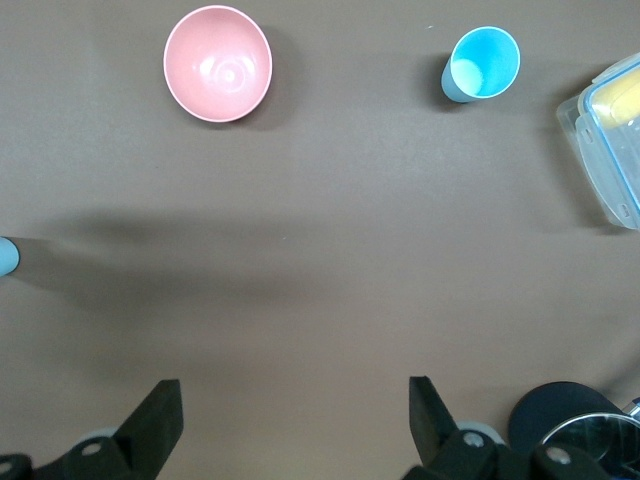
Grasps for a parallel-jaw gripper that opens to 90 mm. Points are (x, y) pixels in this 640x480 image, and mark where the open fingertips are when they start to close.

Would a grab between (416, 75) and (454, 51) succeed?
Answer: No

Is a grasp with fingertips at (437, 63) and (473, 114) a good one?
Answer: Yes

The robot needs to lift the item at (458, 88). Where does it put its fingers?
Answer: [[445, 98], [463, 82]]

